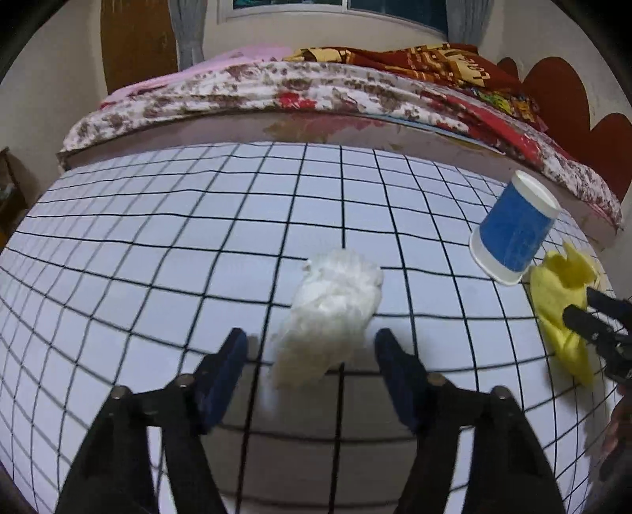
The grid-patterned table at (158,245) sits 6.8 inches from the camera.
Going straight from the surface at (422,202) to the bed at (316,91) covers 9.3 inches.
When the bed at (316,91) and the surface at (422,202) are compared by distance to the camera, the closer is the surface at (422,202).
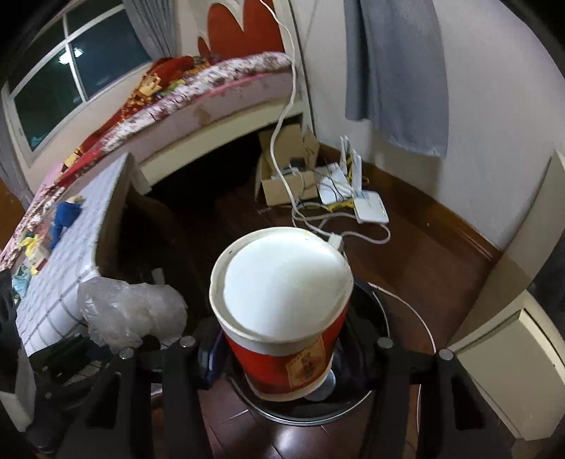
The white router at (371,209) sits 26.4 inches from the camera.
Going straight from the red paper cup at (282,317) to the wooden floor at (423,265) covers 24.8 inches.
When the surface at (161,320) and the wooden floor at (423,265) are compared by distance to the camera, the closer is the surface at (161,320).
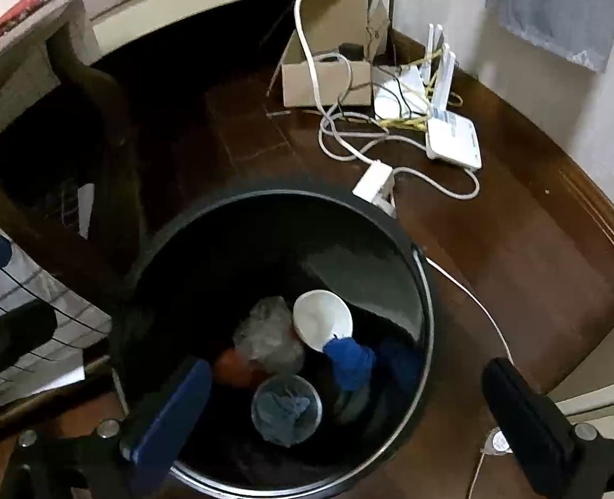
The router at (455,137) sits 22.4 inches from the camera.
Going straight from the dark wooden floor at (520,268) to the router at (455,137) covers 11.1 inches.
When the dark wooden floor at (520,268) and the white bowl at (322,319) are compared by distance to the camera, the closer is the white bowl.
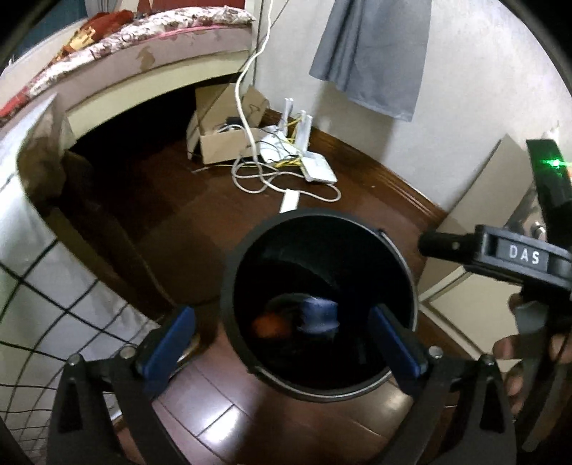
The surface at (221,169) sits 27.5 inches from the camera.
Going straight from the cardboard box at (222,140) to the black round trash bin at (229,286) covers 22.7 inches.
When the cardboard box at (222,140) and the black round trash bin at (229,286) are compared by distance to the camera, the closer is the black round trash bin.
